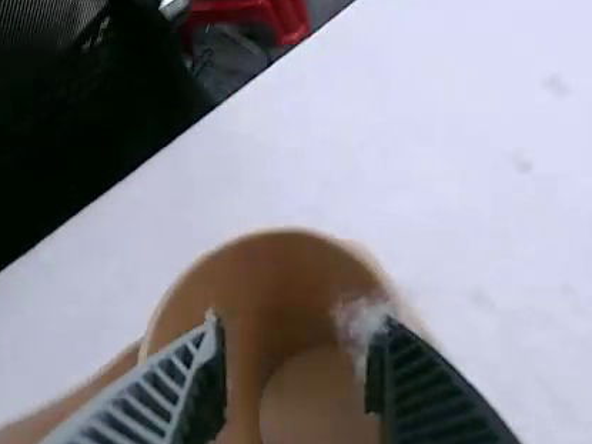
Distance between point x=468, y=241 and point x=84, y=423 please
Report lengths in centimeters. The distance is about 31.1 centimeters.
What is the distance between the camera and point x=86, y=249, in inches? About 17.0 inches.
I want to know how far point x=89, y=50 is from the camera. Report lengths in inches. It's about 26.4 inches away.
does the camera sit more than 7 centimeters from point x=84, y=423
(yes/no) Yes
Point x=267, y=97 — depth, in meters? Roughly 0.466 meters from the viewpoint.
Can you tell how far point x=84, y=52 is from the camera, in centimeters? Close to 66.7 centimeters.
